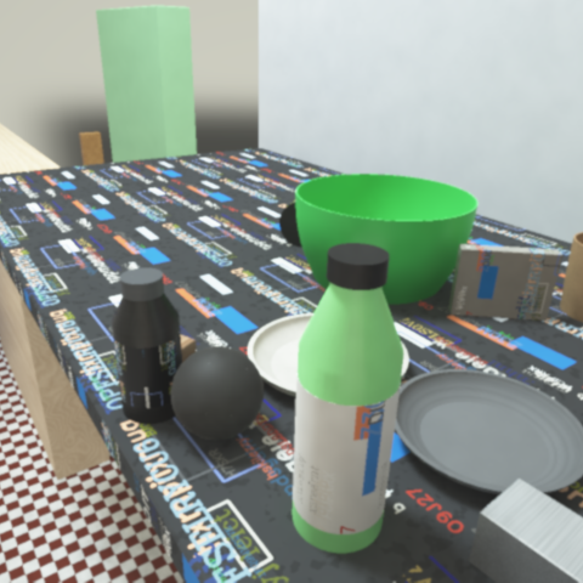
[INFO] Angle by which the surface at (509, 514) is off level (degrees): 0 deg
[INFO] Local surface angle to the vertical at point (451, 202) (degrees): 4 deg
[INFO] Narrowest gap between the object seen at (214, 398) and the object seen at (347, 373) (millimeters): 53 mm
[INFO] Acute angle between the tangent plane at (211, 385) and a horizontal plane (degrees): 47 deg
